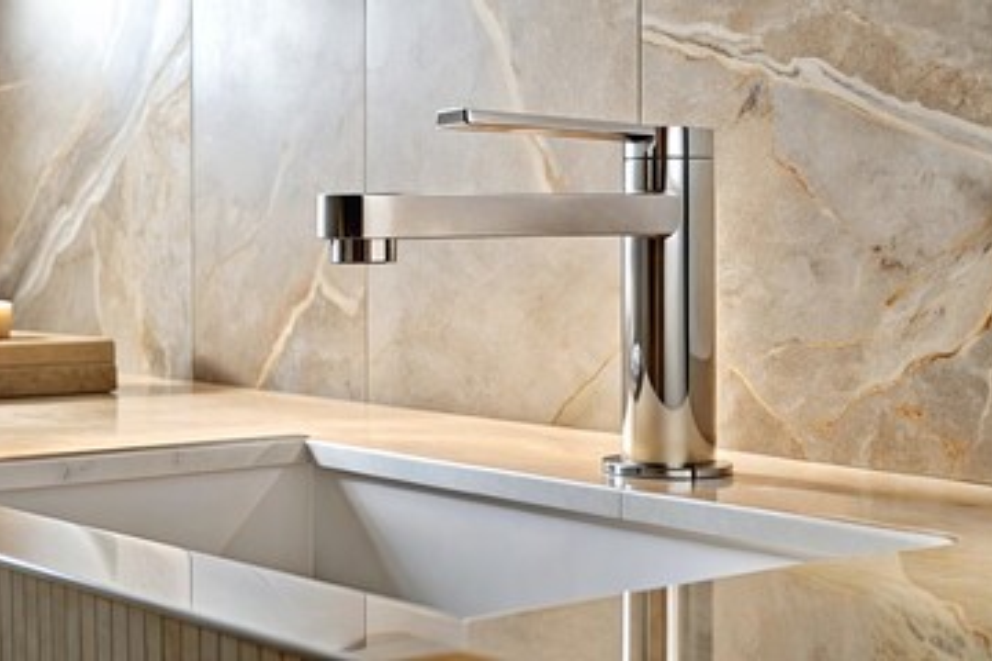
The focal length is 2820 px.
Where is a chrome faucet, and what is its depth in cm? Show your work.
Position in the image: (648, 268)
Edge pixels: (439, 125), (715, 356)
Size in pixels = √((715 - 439)² + (356 - 125)²) = 360 px
True size ≈ 16.9 cm
Distance = focal length × true size / size in pixels = 2820 × 16.9 / 360 = 132.4 cm
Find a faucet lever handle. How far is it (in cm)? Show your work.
Position in the image: (585, 130)
Edge pixels: (436, 114), (709, 144)
Size in pixels = √((709 - 436)² + (144 - 114)²) = 275 px
True size ≈ 12.9 cm
Distance = focal length × true size / size in pixels = 2820 × 12.9 / 275 = 132.3 cm
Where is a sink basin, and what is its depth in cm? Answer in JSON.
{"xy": [392, 530], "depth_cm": 140.5}
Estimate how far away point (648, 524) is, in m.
1.263
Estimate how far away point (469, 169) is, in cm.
157.0
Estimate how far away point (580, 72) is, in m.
1.492
